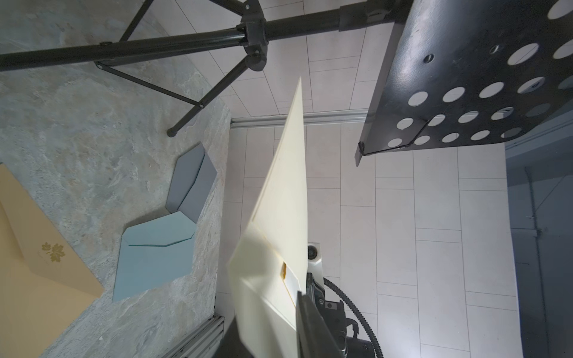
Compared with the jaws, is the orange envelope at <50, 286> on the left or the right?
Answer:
Left.
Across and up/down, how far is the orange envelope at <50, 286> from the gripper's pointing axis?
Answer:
12.4 inches to the left, then 5.9 inches down.
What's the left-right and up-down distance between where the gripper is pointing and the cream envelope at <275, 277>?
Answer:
0.1 inches to the left, then 0.3 inches up.
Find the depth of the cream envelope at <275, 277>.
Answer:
3.8 inches.
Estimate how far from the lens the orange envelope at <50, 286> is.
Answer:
10.8 inches.
